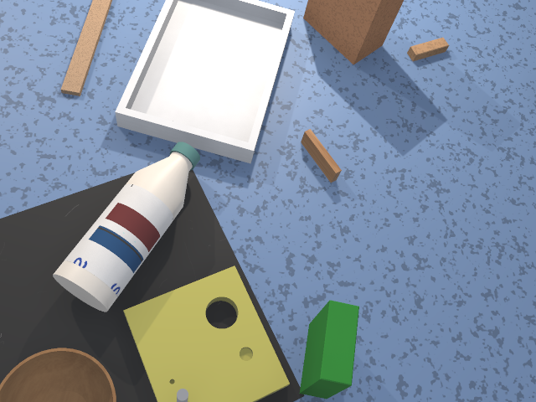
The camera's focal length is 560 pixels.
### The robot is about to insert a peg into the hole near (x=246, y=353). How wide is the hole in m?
0.013

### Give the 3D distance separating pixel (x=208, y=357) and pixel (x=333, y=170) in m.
0.243

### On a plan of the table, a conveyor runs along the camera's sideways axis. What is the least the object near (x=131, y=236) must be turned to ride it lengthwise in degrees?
61

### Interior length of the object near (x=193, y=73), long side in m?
0.203

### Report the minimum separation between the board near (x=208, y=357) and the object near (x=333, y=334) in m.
0.012

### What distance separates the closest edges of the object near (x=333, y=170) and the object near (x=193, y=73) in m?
0.049

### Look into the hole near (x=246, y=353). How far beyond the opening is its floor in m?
0.004

